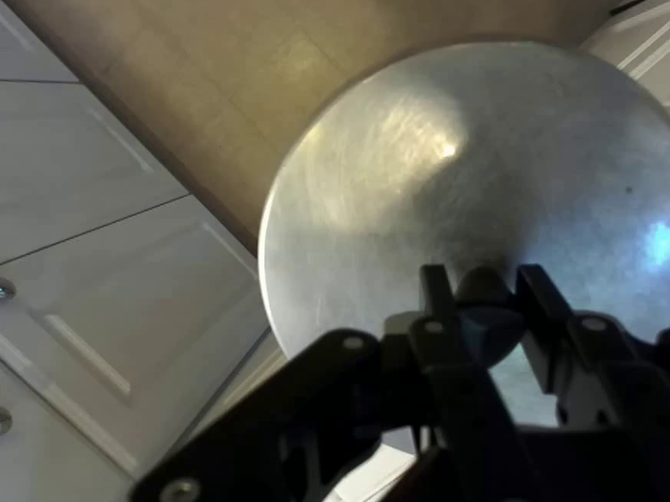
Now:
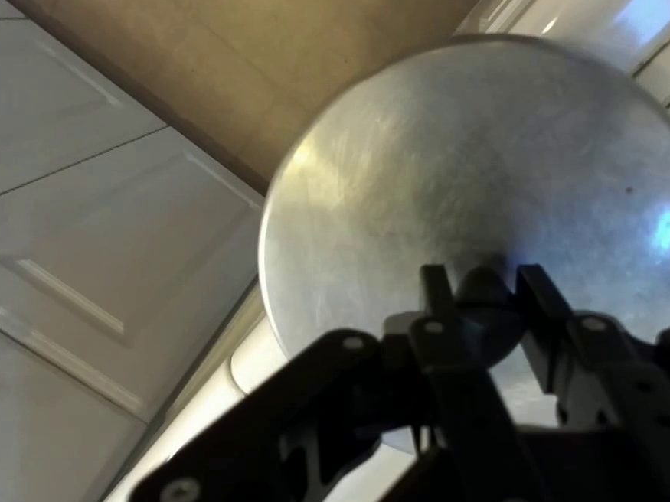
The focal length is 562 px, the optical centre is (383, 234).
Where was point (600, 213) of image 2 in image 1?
moved
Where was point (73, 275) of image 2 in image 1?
[93, 334]
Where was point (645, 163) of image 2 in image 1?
moved
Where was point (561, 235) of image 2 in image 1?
moved
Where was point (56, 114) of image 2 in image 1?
[94, 176]
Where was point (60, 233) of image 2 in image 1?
[85, 292]
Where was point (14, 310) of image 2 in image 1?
[39, 363]
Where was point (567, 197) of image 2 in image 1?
moved
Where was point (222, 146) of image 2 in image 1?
[235, 216]
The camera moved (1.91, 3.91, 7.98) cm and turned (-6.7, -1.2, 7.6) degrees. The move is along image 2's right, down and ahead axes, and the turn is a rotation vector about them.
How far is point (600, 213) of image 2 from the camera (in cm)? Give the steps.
Match in image 1: it moved, so can't triangulate
Estimated depth ~ 17.1 cm
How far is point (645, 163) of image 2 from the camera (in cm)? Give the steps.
Match in image 1: it moved, so can't triangulate
Estimated depth ~ 16.8 cm
